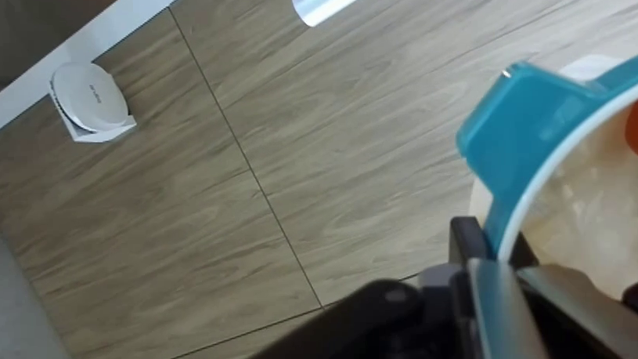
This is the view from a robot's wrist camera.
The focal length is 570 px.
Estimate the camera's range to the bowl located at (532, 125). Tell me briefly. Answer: About 0.4 ft from the camera.
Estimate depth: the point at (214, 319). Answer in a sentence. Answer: It's roughly 6.6 ft from the lens.
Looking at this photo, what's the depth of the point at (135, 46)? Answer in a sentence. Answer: It's 6.2 ft away.
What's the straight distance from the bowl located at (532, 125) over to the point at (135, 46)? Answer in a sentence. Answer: That's roughly 6.3 ft.
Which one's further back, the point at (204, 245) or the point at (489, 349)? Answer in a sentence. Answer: My answer is the point at (204, 245).
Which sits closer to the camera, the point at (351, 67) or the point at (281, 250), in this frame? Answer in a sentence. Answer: The point at (351, 67) is closest.
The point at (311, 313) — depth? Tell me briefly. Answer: 5.9 ft from the camera.
